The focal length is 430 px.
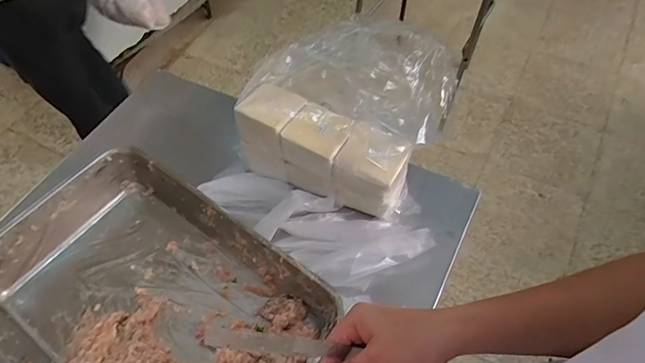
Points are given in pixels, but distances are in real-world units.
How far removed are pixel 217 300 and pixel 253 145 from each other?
0.869ft

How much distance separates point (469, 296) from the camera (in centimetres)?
170.9

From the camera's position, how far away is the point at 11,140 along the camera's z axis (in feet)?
6.77

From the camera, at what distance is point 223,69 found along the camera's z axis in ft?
7.61

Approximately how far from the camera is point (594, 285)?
0.43m

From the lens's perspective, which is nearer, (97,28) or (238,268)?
(238,268)

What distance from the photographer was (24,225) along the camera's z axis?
642 millimetres

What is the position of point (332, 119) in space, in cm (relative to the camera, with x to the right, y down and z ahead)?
(1.5, -9.4, 68.7)

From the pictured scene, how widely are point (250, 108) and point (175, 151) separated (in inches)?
16.35

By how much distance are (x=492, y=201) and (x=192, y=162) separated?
4.780 feet

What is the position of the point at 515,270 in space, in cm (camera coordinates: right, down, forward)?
(78.9, 36.7, 180.2)

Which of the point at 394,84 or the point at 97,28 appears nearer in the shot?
the point at 394,84

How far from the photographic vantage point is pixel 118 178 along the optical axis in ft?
2.44

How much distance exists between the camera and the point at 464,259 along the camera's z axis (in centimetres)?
178.7

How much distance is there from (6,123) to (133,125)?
1.59m

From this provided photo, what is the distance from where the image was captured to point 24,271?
2.180 feet

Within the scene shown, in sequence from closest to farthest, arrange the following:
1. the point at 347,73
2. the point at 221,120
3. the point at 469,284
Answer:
the point at 347,73 → the point at 221,120 → the point at 469,284

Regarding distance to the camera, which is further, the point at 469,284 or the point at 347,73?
the point at 469,284

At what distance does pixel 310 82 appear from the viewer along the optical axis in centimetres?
71.8

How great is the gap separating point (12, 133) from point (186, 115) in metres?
1.64

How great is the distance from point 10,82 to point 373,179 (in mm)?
2433

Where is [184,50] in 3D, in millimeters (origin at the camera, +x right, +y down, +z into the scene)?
(-746, -703, 2379)

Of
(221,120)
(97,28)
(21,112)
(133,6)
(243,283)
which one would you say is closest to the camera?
(243,283)
